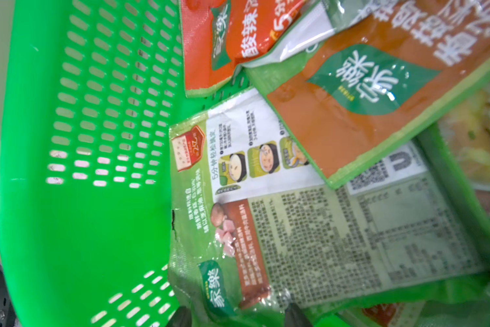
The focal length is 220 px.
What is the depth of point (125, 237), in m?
0.155
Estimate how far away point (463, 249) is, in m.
0.086
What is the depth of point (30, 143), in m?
0.108
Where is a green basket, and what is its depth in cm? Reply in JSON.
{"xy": [95, 100], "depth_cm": 12.6}
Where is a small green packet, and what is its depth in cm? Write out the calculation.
Position in the image: (275, 240)
Edges: (173, 224), (439, 182)
Size in pixels = √((439 − 173)² + (224 − 182)²) = 269 px
Actual size ≈ 13.5 cm
Depth = focal length × actual size ÷ size in pixels = 220 × 13.5 ÷ 269 = 11.0 cm
